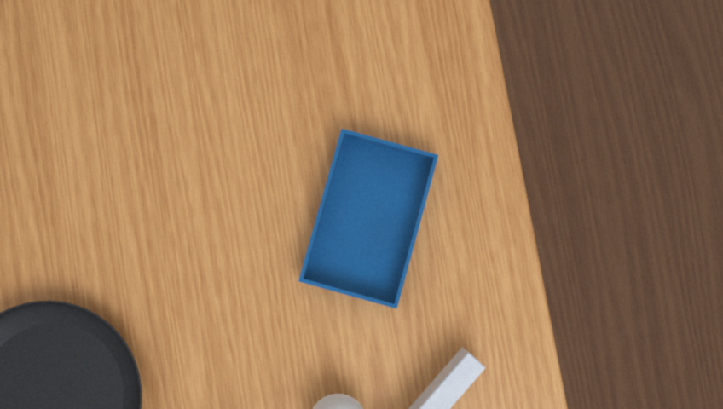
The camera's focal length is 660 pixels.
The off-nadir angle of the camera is 4 deg.
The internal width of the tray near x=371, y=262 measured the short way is 0.071 metres.
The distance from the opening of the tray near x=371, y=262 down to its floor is 0.016 metres.
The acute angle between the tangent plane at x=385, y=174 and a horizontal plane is 0 deg.
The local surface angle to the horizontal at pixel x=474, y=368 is 0 deg.
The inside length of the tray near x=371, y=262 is 0.115 metres.
